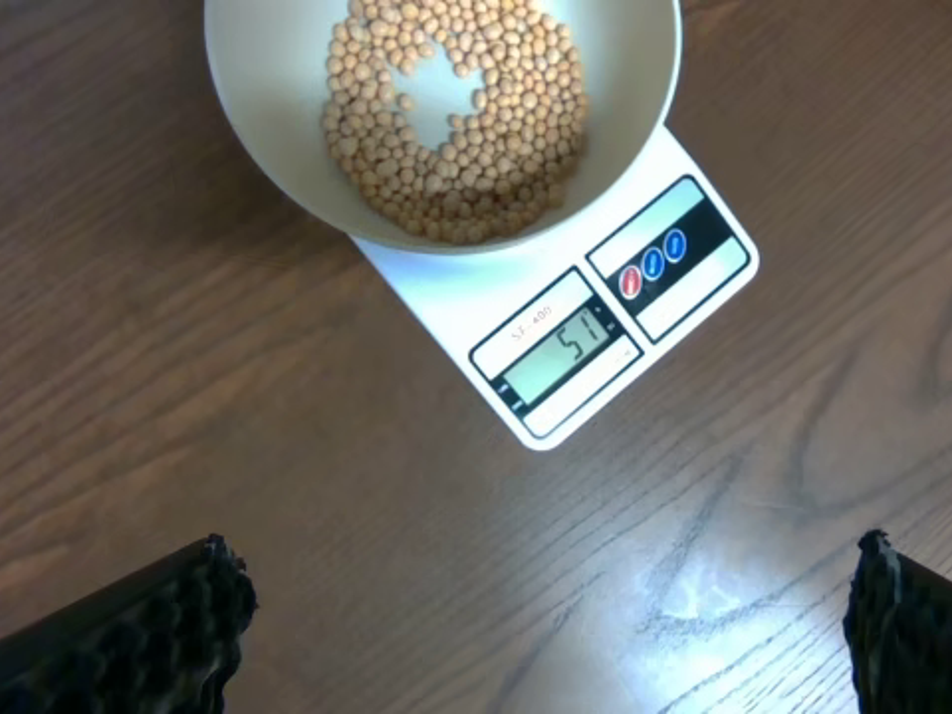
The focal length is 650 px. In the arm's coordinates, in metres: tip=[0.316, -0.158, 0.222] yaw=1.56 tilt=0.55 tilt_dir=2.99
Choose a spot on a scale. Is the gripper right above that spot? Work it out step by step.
Scale: pixel (599, 348)
Going straight down, the gripper lands at: (511, 464)
Error right in the image ≈ 0.041 m
Error up in the image ≈ 0.056 m
Image right, in the arm's axes = (cos(yaw), sin(yaw)) = (cos(1.56), sin(1.56)) = (0.011, 1.000)
Image up, in the arm's axes = (-sin(yaw), cos(yaw)) = (-1.000, 0.011)
Move = error right * image right + error up * image up = 0.041 * (0.011, 1.000) + 0.056 * (-1.000, 0.011) = (-0.056, 0.042) m
Goal = tip + move = (0.316, -0.158) + (-0.056, 0.042) = (0.260, -0.116) m
Distance to move = sqrt((-0.056)^2 + 0.042^2) = 0.070 m
Lined up (within 0.02 m)? 0.070 >= 0.02, so no
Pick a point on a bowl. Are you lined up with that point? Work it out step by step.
Bowl: pixel (242, 80)
Going straight down, the gripper lands at: (511, 464)
Error right in the image ≈ -0.102 m
Error up in the image ≈ 0.144 m
Image right, in the arm's axes = (cos(yaw), sin(yaw)) = (cos(1.56), sin(1.56)) = (0.011, 1.000)
Image up, in the arm's axes = (-sin(yaw), cos(yaw)) = (-1.000, 0.011)
Move = error right * image right + error up * image up = -0.102 * (0.011, 1.000) + 0.144 * (-1.000, 0.011) = (-0.145, -0.100) m
Goal = tip + move = (0.316, -0.158) + (-0.145, -0.100) = (0.171, -0.258) m
Distance to move = sqrt((-0.145)^2 + (-0.100)^2) = 0.176 m
Lined up (within 0.02 m)? 0.176 >= 0.02, so no
